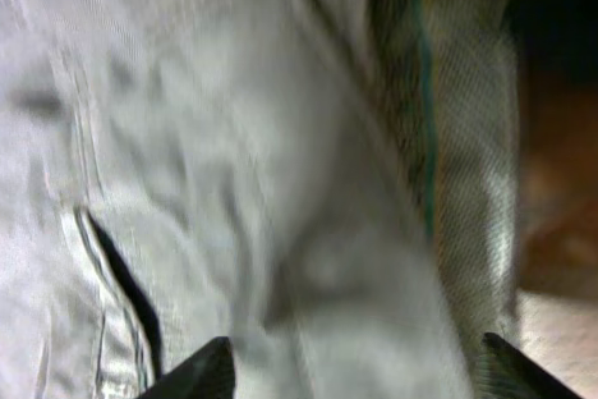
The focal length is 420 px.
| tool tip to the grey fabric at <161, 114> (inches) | 4.3 |
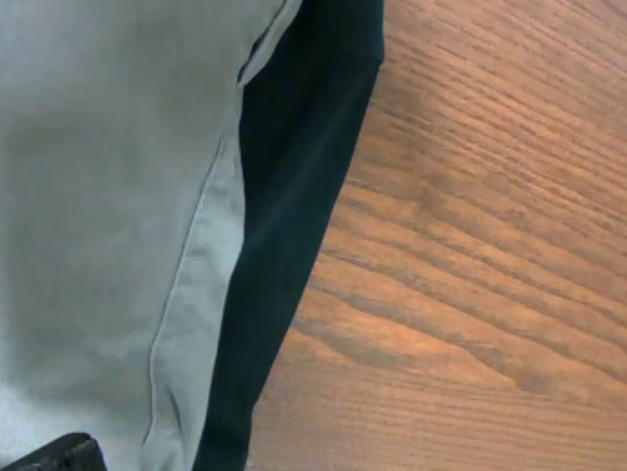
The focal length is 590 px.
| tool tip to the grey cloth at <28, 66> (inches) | 6.0 |
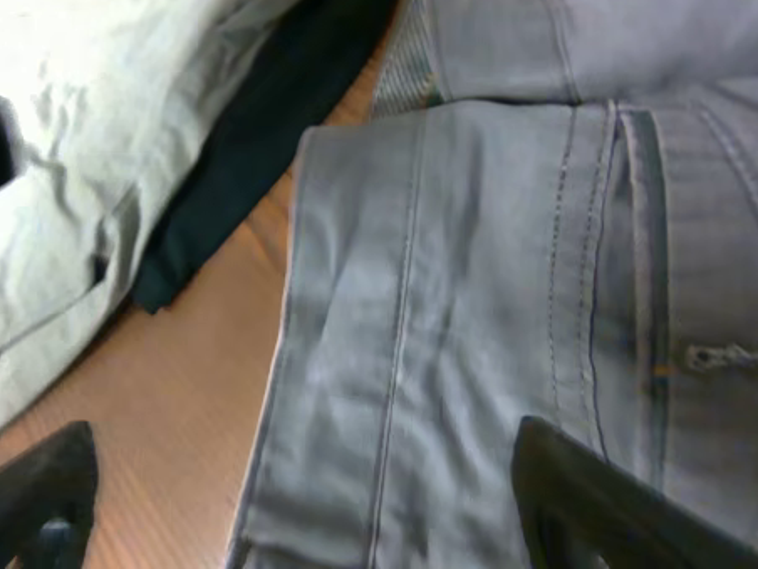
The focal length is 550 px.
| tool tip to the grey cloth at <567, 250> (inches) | 3.5 |
